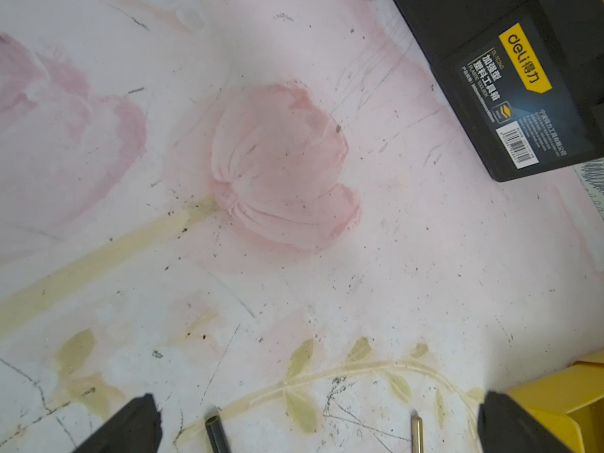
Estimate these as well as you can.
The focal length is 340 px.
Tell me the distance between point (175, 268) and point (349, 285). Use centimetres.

About 11.3 centimetres, straight-line.

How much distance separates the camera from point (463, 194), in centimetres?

It's roughly 31.4 centimetres from the lens.

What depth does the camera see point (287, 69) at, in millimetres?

241 millimetres, roughly.

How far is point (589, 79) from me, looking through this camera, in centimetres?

That's 23.4 centimetres.

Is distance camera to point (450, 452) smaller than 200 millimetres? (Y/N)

N

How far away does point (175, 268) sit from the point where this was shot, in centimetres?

I'd estimate 18.5 centimetres.

